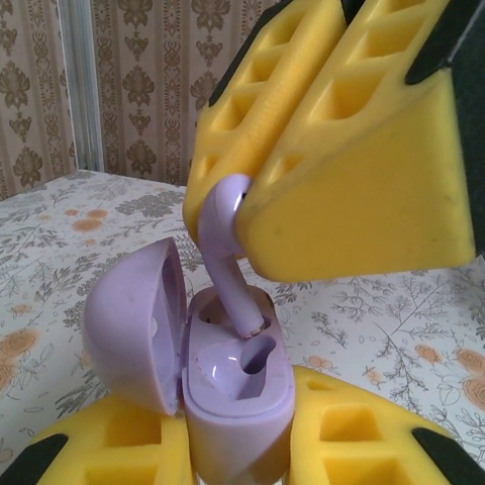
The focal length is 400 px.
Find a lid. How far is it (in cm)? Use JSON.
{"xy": [134, 310], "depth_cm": 6.3}
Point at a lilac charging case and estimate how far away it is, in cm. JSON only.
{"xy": [198, 366], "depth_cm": 7.3}
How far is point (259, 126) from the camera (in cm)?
8.0
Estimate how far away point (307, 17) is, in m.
0.086
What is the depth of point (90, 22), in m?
0.712
